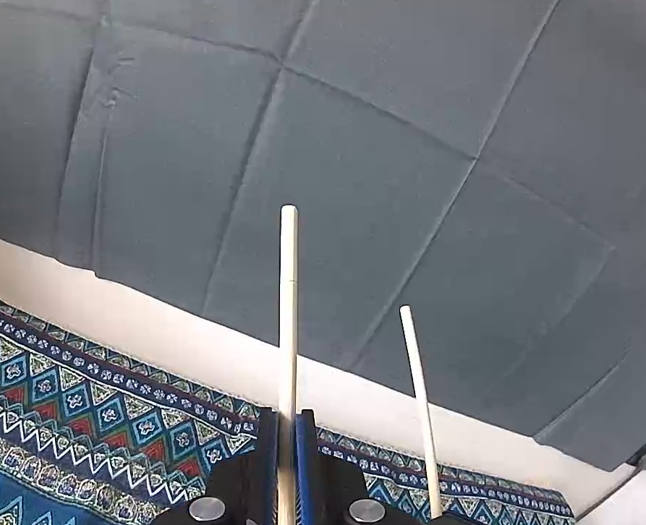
Distance between the spot at pixel column 69, row 382 and the spot at pixel column 348, row 426 please
In millimeters, please. Answer in JSON. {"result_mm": 350}
Need depth of the spot at pixel column 274, row 184 from the camera. In millimeters, please. Answer in JSON. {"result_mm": 447}
Tell me the distance between the spot at pixel column 557, row 399 and the spot at pixel column 97, row 454. In millimeters, please. Answer in JSON. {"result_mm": 602}
how far away is the spot at pixel column 274, row 184 from the spot at pixel column 497, row 212
In millimeters, please. Answer in JSON. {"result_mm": 234}
Distance of the spot at pixel column 377, row 509 from the lens, in millimeters? Answer in JSON. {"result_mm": 77}
Which of the spot at pixel column 348, row 426 and the spot at pixel column 69, row 382 is the camera farther from? Answer in JSON. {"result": "spot at pixel column 348, row 426"}
Find the distance between the spot at pixel column 497, row 212 and the camera. In millimeters, please. Answer in JSON. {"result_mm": 448}
